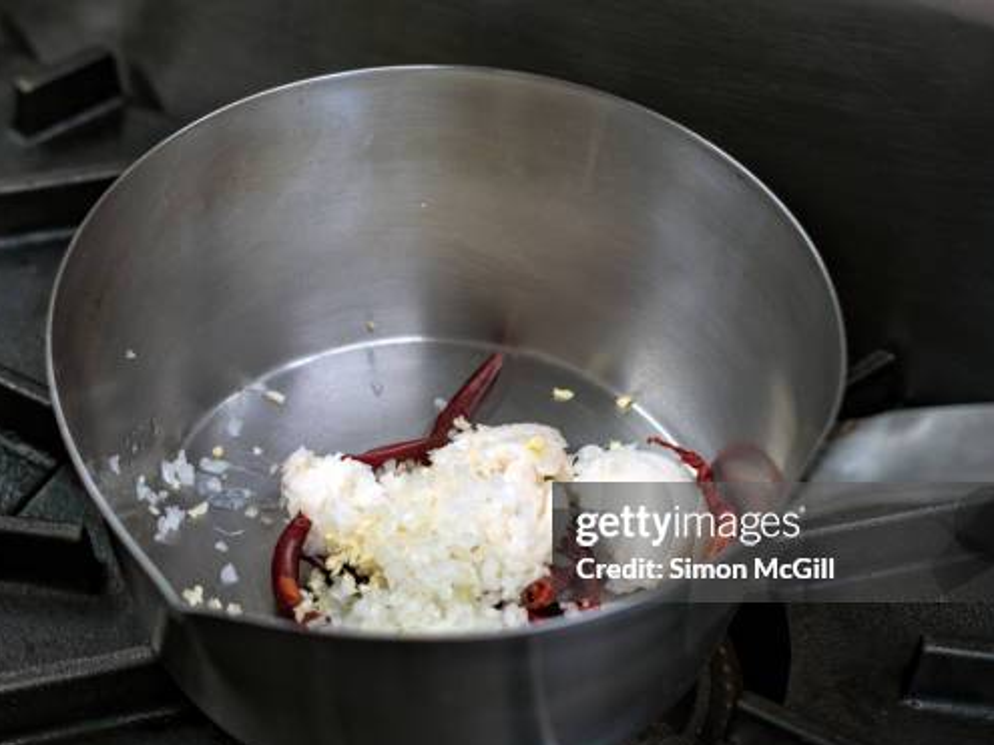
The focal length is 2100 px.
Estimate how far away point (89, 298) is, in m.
0.562
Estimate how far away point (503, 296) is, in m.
0.643
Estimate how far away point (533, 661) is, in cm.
45.7
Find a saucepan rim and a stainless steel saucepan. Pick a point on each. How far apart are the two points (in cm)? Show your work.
Saucepan rim: at (412, 637), depth ≈ 44.8 cm
Stainless steel saucepan: at (392, 326), depth ≈ 65.0 cm
Difference in the image plane ≈ 7.5 cm
Depth difference = 65.0 - 44.8 = 20.2 cm
Total distance = √(difference in the image plane² + depth difference²) = √(7.5² + 20.2²) = 21.5 cm
